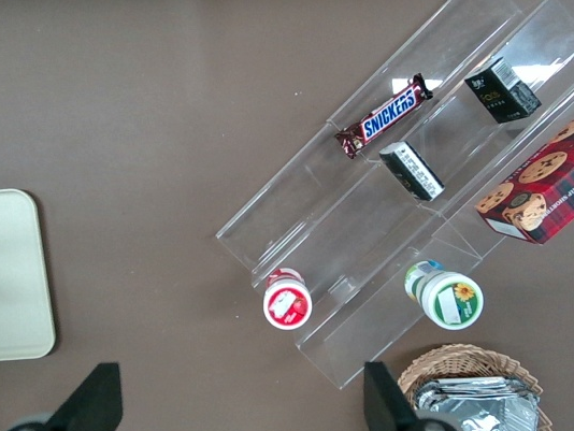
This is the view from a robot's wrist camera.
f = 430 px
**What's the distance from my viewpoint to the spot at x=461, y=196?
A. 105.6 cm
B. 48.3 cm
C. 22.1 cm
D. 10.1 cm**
B

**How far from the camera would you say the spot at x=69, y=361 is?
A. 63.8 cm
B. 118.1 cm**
A

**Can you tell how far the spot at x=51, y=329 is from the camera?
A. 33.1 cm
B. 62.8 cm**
B

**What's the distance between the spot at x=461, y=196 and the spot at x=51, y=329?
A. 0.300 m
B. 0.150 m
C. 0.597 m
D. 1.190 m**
C

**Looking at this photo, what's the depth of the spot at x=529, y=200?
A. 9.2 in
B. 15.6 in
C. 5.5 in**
B

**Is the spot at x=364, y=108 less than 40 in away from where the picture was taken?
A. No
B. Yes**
B

